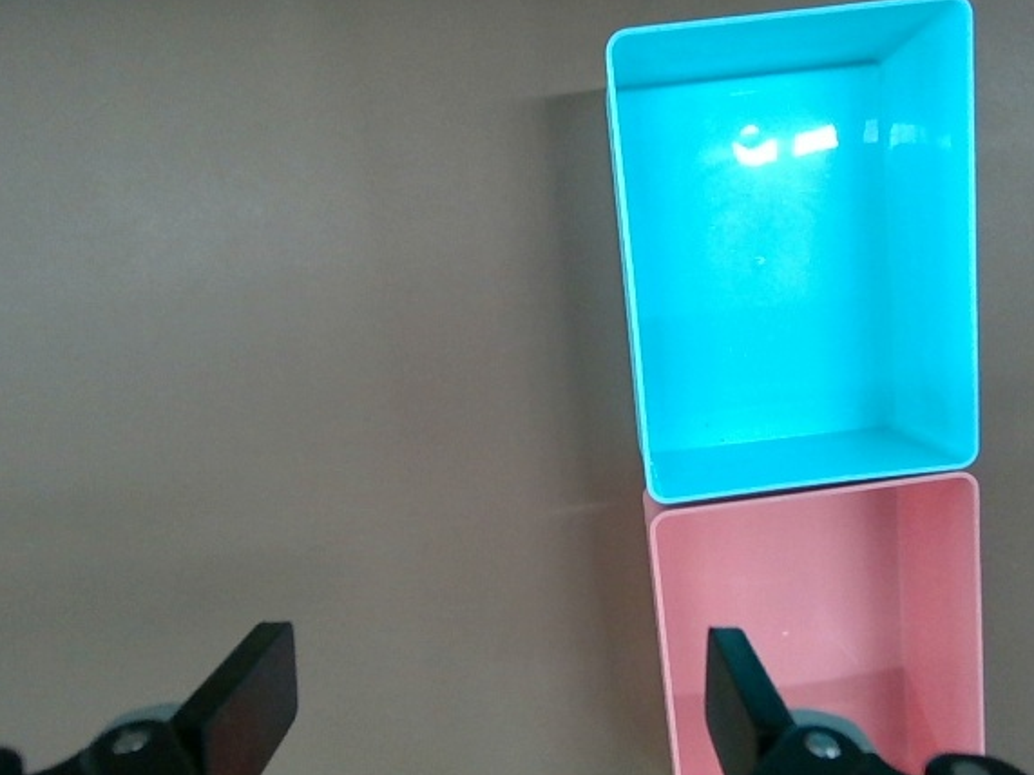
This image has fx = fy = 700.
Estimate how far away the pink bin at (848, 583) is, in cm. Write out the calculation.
Physical size ≈ 25.0 cm
Edge pixels: (663, 657), (980, 631)
Size in the image = √((980 − 663)² + (657 − 631)²) = 318 px
Depth = focal length × physical size / size in the image = 700 × 25.0 / 318 = 55.0 cm
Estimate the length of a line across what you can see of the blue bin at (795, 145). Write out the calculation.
Physical size ≈ 31.9 cm
Edge pixels: (785, 13), (830, 482)
Size in the image = √((830 − 785)² + (482 − 13)²) = 471 px
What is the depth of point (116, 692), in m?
0.61
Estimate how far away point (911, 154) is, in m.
0.52
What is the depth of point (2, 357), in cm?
56.8
